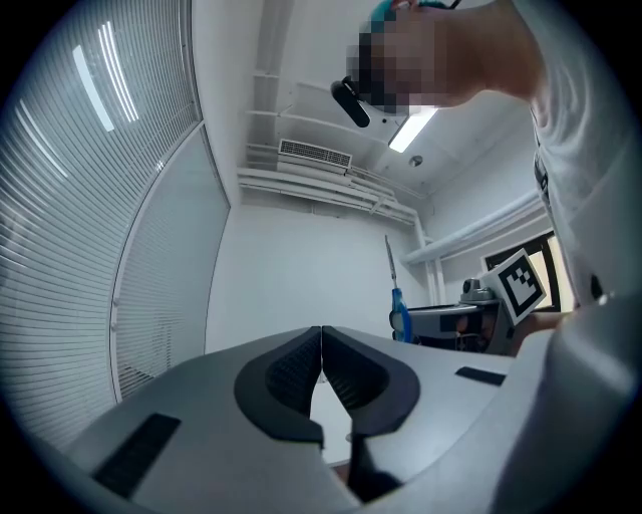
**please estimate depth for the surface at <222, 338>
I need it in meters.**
about 1.36 m

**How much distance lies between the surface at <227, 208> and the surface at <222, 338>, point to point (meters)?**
about 1.47 m

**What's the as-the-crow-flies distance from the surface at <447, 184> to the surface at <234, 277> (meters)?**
about 3.41 m

